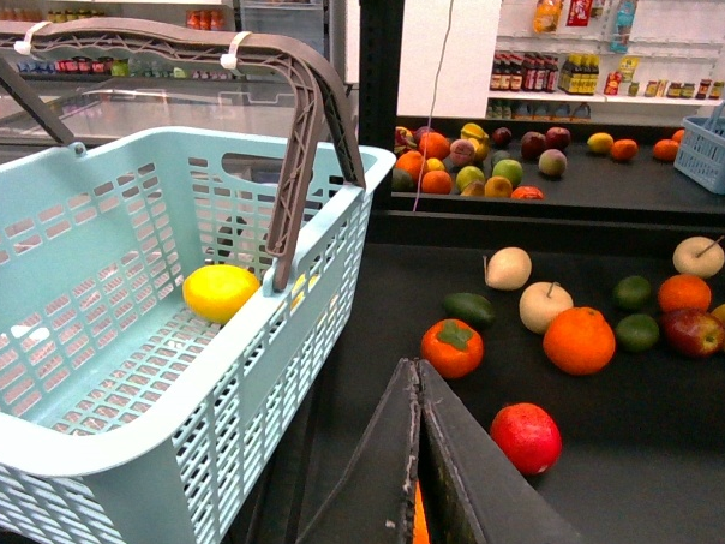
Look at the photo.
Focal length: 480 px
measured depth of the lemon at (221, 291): 49 cm
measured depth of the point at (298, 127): 25 cm
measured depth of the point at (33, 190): 39 cm
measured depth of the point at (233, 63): 25 cm
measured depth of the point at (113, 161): 46 cm
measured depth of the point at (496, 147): 170 cm
